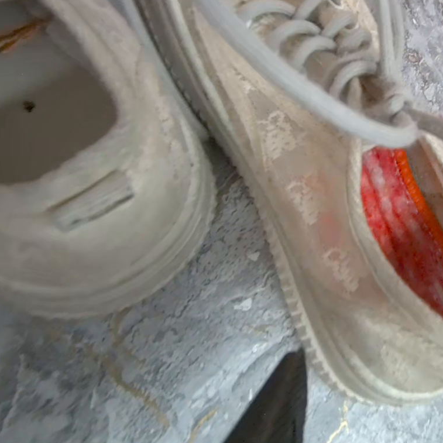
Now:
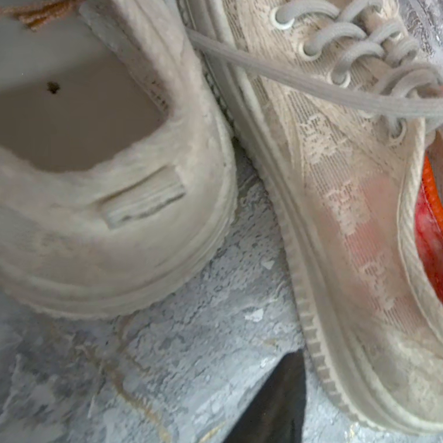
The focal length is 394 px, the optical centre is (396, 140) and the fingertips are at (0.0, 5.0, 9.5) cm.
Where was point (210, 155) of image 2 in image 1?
[173, 157]
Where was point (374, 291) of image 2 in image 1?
[338, 274]
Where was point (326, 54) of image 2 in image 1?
[282, 52]
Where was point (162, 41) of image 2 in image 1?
[111, 54]
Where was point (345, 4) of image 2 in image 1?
[300, 1]
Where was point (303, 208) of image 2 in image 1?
[272, 200]
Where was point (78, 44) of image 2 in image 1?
[48, 63]
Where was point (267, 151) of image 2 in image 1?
[236, 149]
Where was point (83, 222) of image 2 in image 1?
[42, 228]
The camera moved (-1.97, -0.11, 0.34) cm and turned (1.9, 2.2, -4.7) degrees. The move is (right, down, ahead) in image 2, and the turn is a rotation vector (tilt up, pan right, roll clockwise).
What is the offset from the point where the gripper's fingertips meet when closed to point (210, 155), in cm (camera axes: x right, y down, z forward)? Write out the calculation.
Same point in image 1: (173, 157)
Lens distortion: small
With the camera's turn undone = (173, 157) rotated by (-1.9, -2.2, 4.7) degrees = (151, 151)
Parallax in x = 151 - 210 = -59 px
Pixels from centre = 151 - 396 = -245 px
Depth = (focal length × move right - pixels from centre × move ahead) / parallax = (394 × (-1.97) - (-245) × 0.34) / (-59) = (-776.18 - (-83.3)) / (-59) = -692.88 / (-59) = 11.7 cm
Right of the camera = (x - centre x) × depth / focal length = (210 - 396) × 11.7 / 394 = -5.5 cm
Down from the camera = (y - centre y) × depth / focal length = (155 - 140) × 11.7 / 394 = 0.4 cm
Offset = (right, down, depth) - fingertips = (-5.5, 0.4, 11.7) - (0.0, 5.0, 9.5) = (-5.5, -4.6, 2.2) cm
Would the fingertips close on that exact spot? no
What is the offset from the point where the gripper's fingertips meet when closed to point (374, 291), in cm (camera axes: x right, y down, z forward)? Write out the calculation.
Same point in image 1: (338, 274)
Lens distortion: small
With the camera's turn undone = (338, 274) rotated by (-1.9, -2.2, 4.7) degrees = (310, 284)
Parallax in x = 310 - 374 = -64 px
Pixels from centre = 310 - 396 = -86 px
Depth = (focal length × move right - pixels from centre × move ahead) / parallax = (394 × (-1.97) - (-86) × 0.34) / (-64) = (-776.18 - (-29.24)) / (-64) = -746.94 / (-64) = 11.7 cm
Right of the camera ≈ -0.7 cm
Down from the camera ≈ 4.2 cm
Offset = (right, down, depth) - fingertips = (-0.7, 4.2, 11.7) - (0.0, 5.0, 9.5) = (-0.7, -0.8, 2.2) cm
Would the fingertips close on that exact spot? no
